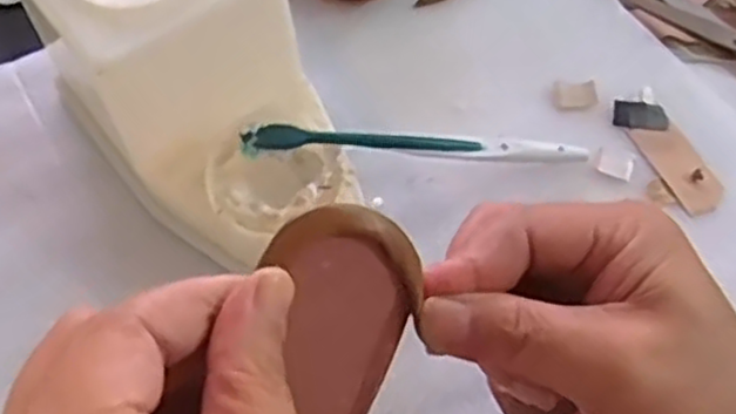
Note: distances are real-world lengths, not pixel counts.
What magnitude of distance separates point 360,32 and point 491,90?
0.089 meters

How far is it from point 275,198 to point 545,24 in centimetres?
19.9

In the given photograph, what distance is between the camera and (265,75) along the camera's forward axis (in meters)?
0.404

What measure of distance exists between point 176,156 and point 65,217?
8.1 centimetres

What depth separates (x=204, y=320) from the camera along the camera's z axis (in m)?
0.223

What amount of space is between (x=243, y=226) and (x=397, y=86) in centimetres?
13.9

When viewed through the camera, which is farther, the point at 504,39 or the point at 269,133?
the point at 504,39

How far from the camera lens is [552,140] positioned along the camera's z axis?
45.9 cm

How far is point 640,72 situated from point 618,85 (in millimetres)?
18

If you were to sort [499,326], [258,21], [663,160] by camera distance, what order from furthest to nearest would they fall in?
[663,160] → [258,21] → [499,326]

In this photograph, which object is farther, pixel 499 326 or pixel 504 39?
pixel 504 39

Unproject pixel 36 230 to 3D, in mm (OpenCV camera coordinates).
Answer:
(-168, 11, 437)

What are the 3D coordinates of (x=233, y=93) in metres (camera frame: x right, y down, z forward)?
(-0.064, -0.055, 0.398)

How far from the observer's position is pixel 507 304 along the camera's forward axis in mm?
253

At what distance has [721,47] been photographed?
0.498 meters

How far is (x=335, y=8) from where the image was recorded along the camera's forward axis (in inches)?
19.93

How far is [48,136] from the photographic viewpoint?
47.5 centimetres

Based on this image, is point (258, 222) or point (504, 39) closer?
point (258, 222)

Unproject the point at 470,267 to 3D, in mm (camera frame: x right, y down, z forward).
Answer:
(32, 19, 256)

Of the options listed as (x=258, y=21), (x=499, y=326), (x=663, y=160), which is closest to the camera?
(x=499, y=326)

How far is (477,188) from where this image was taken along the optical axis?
1.444 feet

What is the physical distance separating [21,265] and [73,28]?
0.426 feet

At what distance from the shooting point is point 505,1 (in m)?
0.503
